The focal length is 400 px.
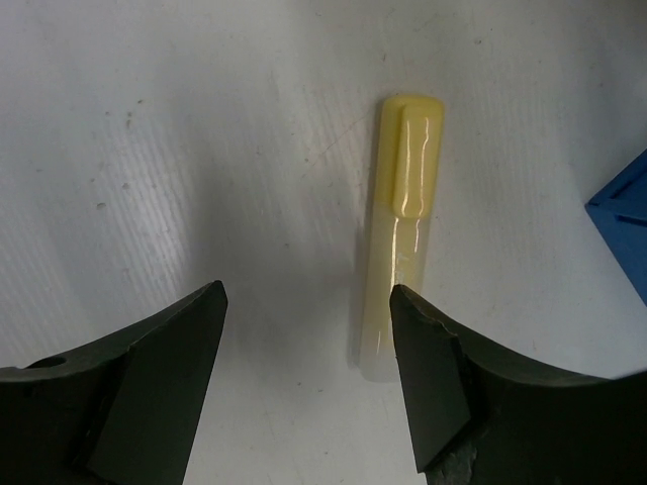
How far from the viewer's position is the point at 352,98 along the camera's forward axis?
0.504 ft

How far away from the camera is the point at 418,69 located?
0.506 ft

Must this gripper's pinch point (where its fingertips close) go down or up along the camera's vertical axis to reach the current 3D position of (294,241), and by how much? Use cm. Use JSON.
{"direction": "up", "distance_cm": 1.9}

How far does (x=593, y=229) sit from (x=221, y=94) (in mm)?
175

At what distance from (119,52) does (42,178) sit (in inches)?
2.13

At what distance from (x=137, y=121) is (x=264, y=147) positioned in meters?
0.047

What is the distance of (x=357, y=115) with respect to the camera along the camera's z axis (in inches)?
6.12

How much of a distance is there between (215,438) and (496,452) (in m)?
0.151

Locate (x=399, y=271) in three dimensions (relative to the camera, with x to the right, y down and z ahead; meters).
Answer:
(0.030, 0.009, 0.159)

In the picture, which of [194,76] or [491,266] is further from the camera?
[491,266]

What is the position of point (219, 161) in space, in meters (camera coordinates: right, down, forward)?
(-0.040, -0.034, 0.152)

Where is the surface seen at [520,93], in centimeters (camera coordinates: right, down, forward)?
(8.1, -6.4, 16.2)

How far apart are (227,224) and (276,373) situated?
2.77 inches

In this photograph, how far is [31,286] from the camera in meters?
0.153

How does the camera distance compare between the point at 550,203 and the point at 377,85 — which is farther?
the point at 550,203

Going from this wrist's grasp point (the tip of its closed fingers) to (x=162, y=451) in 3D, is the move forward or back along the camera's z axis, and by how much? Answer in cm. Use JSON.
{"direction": "back", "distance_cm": 5.5}

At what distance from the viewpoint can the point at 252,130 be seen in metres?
0.151

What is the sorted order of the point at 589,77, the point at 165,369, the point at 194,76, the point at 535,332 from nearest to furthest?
the point at 165,369
the point at 194,76
the point at 589,77
the point at 535,332

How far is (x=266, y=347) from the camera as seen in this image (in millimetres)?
174

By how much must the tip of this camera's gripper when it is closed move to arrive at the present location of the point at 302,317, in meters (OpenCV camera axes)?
(-0.003, 0.014, 0.024)

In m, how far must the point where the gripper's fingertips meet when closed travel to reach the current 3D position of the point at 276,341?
0.037

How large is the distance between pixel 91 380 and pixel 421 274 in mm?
131

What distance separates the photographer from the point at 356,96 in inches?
6.04

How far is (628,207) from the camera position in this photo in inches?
6.35

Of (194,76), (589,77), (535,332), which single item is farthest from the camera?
(535,332)

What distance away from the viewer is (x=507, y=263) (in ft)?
0.593
